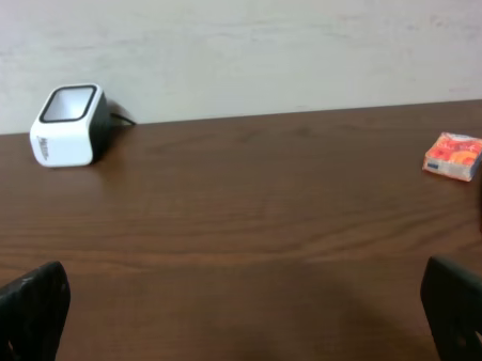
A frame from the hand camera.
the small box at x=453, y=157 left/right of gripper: Right.
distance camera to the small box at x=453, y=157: 0.413m.
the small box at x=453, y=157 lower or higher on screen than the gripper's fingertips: Higher.
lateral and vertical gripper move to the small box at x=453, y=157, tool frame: 0.253m to the right / 0.090m down.
